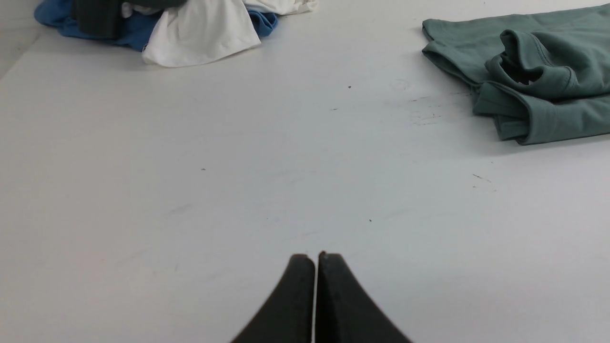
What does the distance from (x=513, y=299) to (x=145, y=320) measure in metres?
0.218

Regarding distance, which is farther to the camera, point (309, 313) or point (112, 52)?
point (112, 52)

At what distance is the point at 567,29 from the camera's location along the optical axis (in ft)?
1.400

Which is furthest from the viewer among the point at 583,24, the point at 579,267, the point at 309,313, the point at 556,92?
the point at 583,24

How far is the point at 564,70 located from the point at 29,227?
441 mm

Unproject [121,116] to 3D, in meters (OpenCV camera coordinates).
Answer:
(-0.190, -0.061, 0.441)

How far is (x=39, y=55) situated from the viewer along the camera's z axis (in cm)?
57.6

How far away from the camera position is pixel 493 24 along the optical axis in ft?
1.792

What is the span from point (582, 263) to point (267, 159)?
241 millimetres

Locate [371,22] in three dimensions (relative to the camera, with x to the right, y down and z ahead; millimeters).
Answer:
(88, -213, 593)

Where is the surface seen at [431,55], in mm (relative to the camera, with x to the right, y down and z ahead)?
(141, -139, 492)

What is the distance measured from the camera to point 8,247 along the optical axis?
311mm

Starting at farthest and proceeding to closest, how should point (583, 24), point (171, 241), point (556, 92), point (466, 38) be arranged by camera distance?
point (466, 38) → point (583, 24) → point (556, 92) → point (171, 241)

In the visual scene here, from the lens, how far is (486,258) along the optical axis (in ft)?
0.910

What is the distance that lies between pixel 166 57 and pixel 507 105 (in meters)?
0.384

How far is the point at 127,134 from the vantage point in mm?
417

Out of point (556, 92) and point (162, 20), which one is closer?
point (556, 92)

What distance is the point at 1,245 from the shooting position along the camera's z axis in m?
0.313

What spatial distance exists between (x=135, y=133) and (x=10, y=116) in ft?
0.502

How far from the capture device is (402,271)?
0.274 m

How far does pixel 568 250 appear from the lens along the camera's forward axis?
0.278 metres

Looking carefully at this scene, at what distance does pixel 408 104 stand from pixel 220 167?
194 millimetres

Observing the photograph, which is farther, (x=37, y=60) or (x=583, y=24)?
(x=37, y=60)
